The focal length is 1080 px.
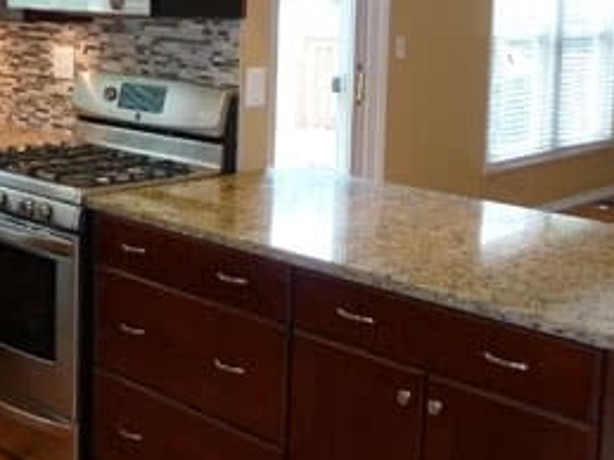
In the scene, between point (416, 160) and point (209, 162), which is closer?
point (209, 162)

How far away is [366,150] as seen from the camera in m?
5.53

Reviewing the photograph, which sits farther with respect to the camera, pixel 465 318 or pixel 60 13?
pixel 60 13

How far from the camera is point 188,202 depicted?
2926 millimetres

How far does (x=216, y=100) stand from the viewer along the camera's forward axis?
3.32 meters

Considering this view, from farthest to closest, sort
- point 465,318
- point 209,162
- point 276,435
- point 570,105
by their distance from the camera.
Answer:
point 570,105
point 209,162
point 276,435
point 465,318

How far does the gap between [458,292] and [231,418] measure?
800 millimetres

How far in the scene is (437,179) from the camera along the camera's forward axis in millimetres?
5981

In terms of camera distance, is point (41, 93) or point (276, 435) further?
point (41, 93)

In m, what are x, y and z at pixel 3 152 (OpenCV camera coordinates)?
(-0.99, -0.25, 3.47)

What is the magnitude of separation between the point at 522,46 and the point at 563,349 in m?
4.89

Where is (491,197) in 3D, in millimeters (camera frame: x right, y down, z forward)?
(1075, -195, 6453)

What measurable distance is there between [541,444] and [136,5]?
1725 millimetres

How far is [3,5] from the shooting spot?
371 cm

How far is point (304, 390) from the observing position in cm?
253

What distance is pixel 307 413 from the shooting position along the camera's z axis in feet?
8.32

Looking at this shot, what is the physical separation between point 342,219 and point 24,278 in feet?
3.37

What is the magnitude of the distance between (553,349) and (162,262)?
111 centimetres

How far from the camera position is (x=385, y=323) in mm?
2321

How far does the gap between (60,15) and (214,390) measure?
1.61 metres

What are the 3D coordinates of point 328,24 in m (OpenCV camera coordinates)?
(0.11, -1.00, 5.23)

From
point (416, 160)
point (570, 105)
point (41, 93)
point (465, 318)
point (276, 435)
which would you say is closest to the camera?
point (465, 318)

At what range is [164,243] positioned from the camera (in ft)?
9.11
